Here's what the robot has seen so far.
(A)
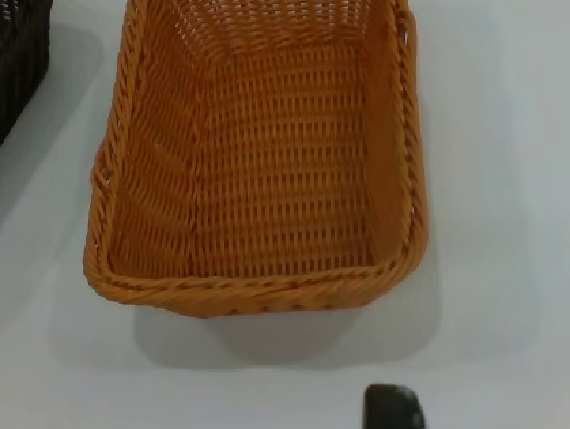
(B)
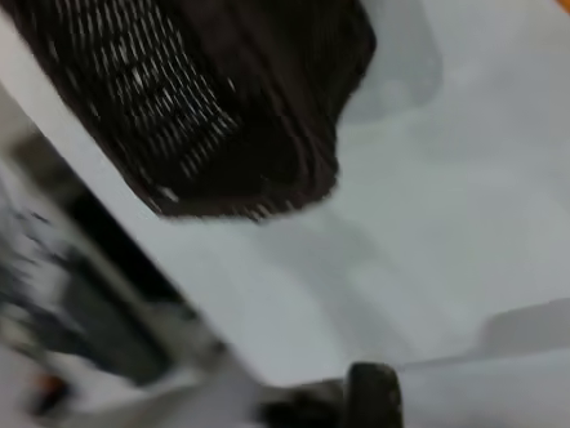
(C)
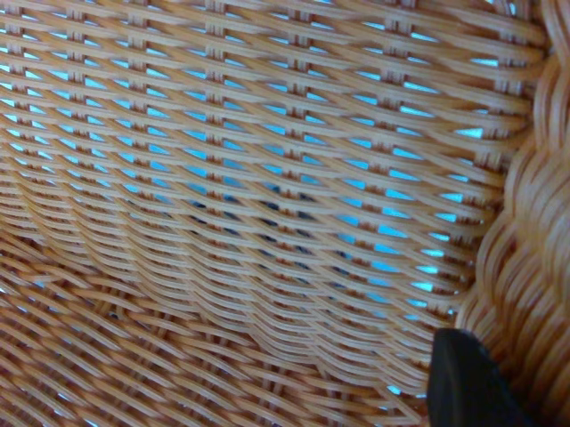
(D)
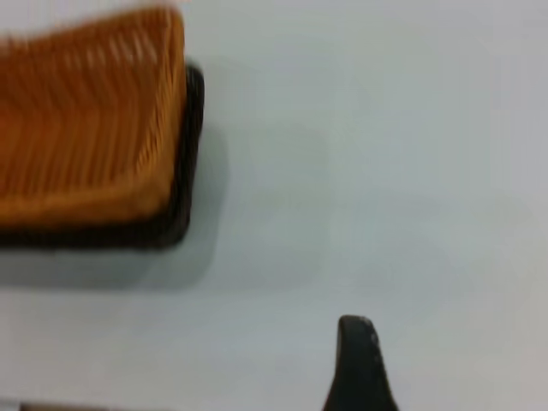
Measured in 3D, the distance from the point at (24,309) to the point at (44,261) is 5.1 centimetres.
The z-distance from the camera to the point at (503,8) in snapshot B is 38.5 centimetres.
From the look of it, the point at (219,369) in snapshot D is 47.4 centimetres from the camera.
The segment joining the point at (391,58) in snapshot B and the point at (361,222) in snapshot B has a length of 16.8 centimetres.
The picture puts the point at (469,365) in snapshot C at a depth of 10.5 centimetres.
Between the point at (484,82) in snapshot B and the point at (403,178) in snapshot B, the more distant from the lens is the point at (403,178) in snapshot B.
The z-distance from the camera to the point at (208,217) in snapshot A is 58.0 centimetres.
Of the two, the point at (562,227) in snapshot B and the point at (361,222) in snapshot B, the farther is the point at (361,222) in snapshot B.
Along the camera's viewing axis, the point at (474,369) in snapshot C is 10.3 centimetres out.
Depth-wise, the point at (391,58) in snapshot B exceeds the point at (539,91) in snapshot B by 6.4 centimetres.
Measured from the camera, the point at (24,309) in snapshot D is 52.3 centimetres away.
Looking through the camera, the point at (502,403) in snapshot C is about 9.2 centimetres away.
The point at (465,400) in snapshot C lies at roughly 9.3 centimetres from the camera.
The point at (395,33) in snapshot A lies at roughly 54.6 centimetres from the camera.
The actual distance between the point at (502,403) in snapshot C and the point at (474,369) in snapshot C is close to 1.1 centimetres.
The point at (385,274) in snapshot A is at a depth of 46.0 centimetres.
